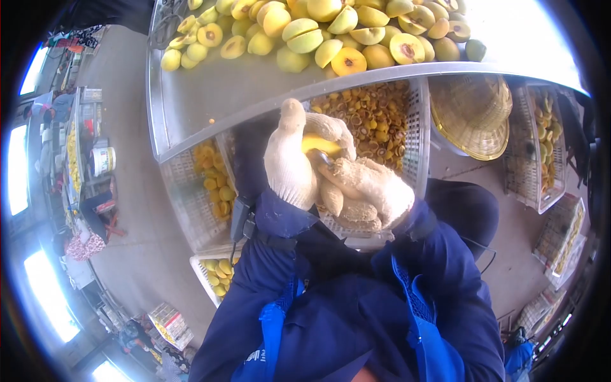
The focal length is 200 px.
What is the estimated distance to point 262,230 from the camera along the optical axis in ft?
0.87

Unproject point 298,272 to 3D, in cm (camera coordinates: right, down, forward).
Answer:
(-1.6, 19.3, 42.1)

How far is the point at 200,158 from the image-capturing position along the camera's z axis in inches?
31.73

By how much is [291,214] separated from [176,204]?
66.5cm

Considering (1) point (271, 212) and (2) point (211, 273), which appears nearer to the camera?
(1) point (271, 212)

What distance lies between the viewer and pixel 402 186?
247 millimetres

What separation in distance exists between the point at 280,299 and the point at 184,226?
590 mm

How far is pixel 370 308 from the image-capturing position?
8.78 inches

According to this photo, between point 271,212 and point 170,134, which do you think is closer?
point 271,212

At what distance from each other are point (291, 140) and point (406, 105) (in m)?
0.52

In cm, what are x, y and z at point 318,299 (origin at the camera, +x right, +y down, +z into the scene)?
(2.2, 18.3, 28.4)

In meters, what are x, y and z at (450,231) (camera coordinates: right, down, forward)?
(0.238, 0.071, 0.249)

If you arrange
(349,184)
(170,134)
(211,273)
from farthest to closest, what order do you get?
1. (211,273)
2. (170,134)
3. (349,184)

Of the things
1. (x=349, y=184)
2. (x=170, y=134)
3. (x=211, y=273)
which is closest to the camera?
(x=349, y=184)

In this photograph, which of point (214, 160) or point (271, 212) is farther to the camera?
point (214, 160)

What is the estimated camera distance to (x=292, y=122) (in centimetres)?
19.9

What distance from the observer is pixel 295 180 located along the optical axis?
22.7cm

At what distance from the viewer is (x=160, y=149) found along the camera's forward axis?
16.78 inches

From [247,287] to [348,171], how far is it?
0.801 ft

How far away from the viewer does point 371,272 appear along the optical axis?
34.0 cm

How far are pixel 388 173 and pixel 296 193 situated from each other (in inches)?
4.67

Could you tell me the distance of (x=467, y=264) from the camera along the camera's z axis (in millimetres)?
215

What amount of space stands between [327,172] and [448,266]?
0.24 meters
